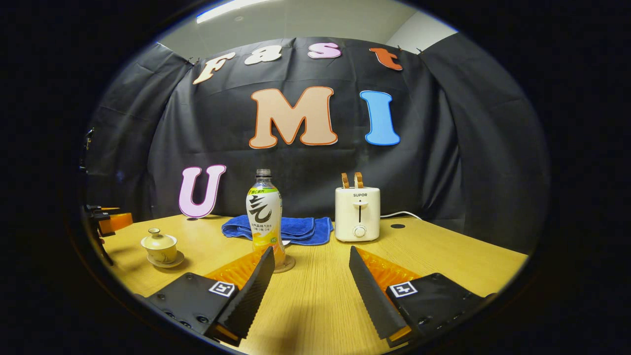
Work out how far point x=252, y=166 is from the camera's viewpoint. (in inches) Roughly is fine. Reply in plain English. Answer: The z-distance from the camera to point x=252, y=166 is 25 in.
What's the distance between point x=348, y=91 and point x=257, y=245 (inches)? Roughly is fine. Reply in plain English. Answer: In the real scene, point x=348, y=91 and point x=257, y=245 are separated by 31 in, point to point.
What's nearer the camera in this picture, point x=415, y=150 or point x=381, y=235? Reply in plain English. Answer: Measured from the camera, the closer of point x=415, y=150 and point x=381, y=235 is point x=381, y=235.
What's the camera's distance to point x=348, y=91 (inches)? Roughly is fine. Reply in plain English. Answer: In camera coordinates, point x=348, y=91 has a depth of 25 in.
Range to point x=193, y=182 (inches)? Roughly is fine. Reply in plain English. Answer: The depth of point x=193, y=182 is 23 in.
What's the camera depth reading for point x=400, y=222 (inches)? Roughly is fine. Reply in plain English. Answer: Along the camera's viewing axis, point x=400, y=222 is 22 in out.
